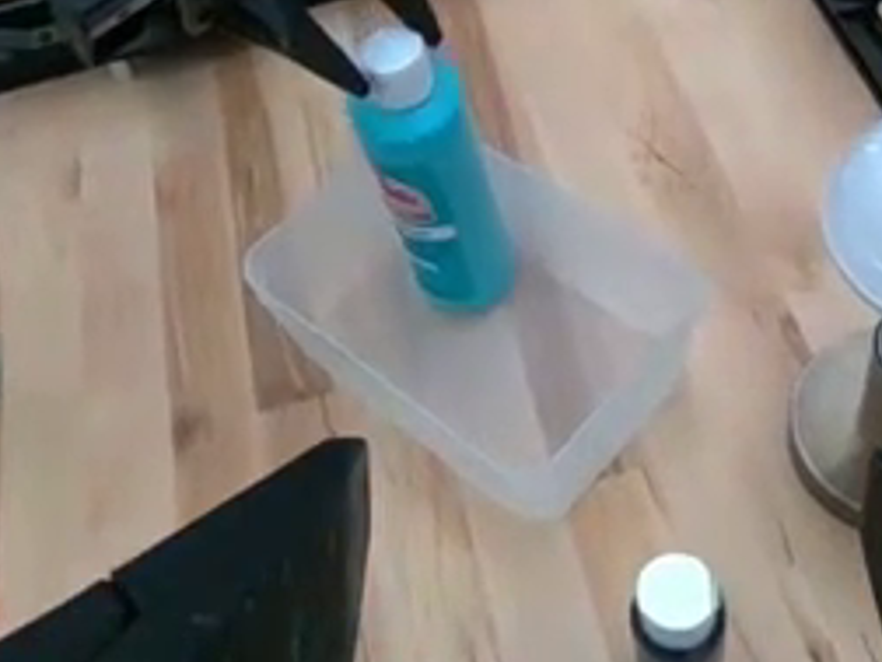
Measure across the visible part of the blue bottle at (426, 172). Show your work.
Real span ≈ 4.4 cm
Opposite edges: (384, 186), (480, 156)
Span in pixels = √((480 − 384)² + (186 − 156)²) = 101 px
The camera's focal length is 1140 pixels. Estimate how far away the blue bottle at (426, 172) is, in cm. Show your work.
Depth = focal length × real span ÷ span in pixels = 1140 × 4.4 ÷ 101 = 49.7 cm
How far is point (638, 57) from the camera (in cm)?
66.9
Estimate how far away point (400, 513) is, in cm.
51.8
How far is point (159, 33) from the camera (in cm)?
71.0
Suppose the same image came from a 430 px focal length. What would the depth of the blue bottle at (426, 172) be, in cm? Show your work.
Depth = focal length × real span ÷ span in pixels = 430 × 4.4 ÷ 101 = 18.7 cm
